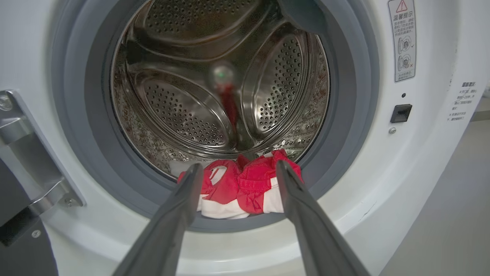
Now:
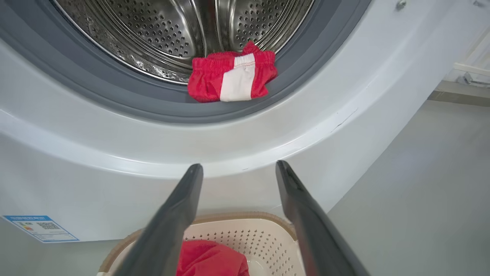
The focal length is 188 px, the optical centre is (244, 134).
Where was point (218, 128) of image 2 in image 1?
[264, 231]
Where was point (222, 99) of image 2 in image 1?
[265, 211]
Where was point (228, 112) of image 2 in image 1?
[271, 217]
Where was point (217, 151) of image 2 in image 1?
[264, 247]
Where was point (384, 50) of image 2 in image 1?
[388, 158]
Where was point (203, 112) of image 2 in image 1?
[252, 222]
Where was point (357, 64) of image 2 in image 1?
[368, 171]
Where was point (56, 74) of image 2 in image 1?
[151, 218]
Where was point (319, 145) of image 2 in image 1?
[351, 232]
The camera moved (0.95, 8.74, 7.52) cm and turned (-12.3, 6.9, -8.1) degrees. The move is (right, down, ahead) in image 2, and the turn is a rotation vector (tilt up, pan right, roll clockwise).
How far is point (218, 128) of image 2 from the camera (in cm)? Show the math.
In image 1: (264, 231)
Lens distortion: small
Without the rotation = (264, 231) rotated by (12.3, -6.9, 8.1) degrees = (231, 184)
Disparity in y = 184 − 128 = 56 px
Pixels from centre = 184 − 134 = 50 px
Depth = (focal length × move down − pixels from centre × move ahead) ÷ disparity = (188 × 8.74 − 50 × 7.52) ÷ 56 = (1643.12 − 376) ÷ 56 = 1267.12 ÷ 56 = 22.6 cm
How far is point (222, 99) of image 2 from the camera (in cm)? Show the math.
In image 1: (265, 211)
Lens distortion: small
Without the rotation = (265, 211) rotated by (12.3, -6.9, 8.1) degrees = (234, 167)
Disparity in y = 167 − 99 = 68 px
Pixels from centre = 167 − 134 = 33 px
Depth = (focal length × move down − pixels from centre × move ahead) ÷ disparity = (188 × 8.74 − 33 × 7.52) ÷ 68 = (1643.12 − 248.16) ÷ 68 = 1394.96 ÷ 68 = 20.5 cm
